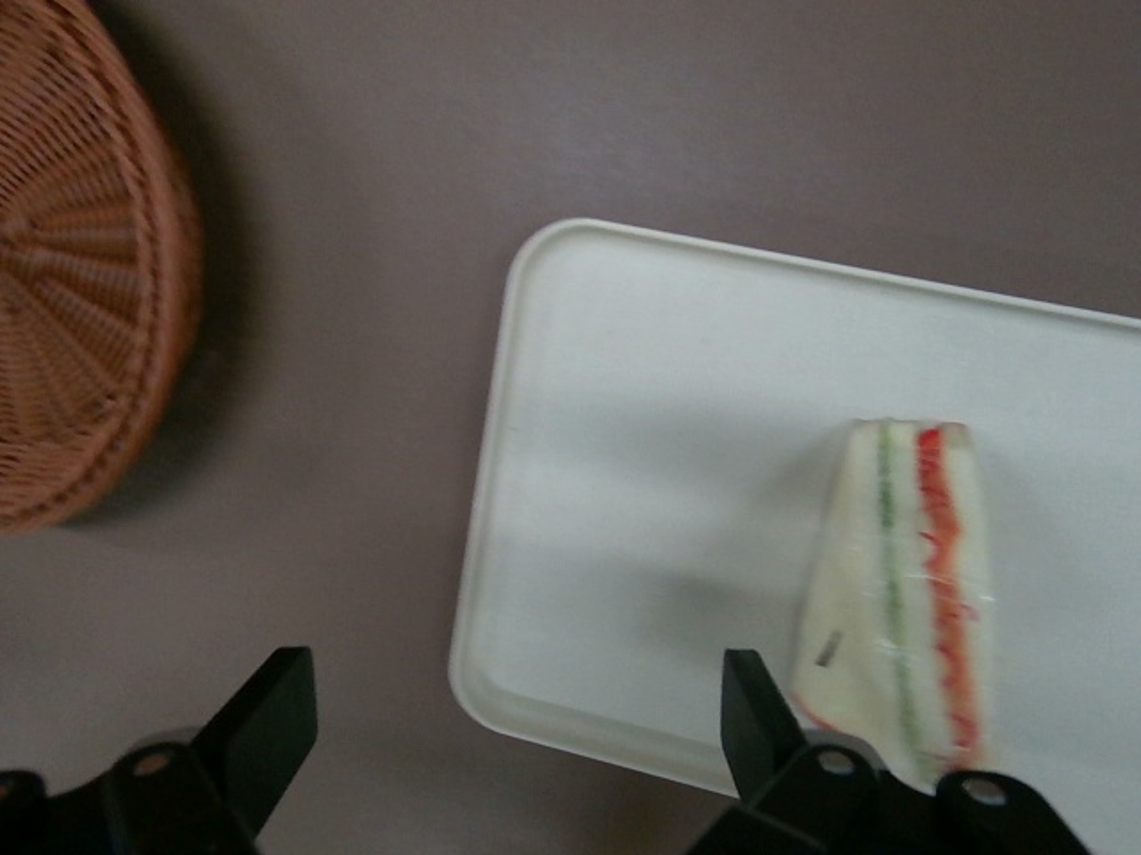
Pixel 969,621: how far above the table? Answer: Roughly 66mm
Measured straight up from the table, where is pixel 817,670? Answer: Roughly 27mm
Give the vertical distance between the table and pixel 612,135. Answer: Roughly 0mm
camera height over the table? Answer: Roughly 322mm
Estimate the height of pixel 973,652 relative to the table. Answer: Roughly 69mm
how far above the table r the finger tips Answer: Roughly 179mm
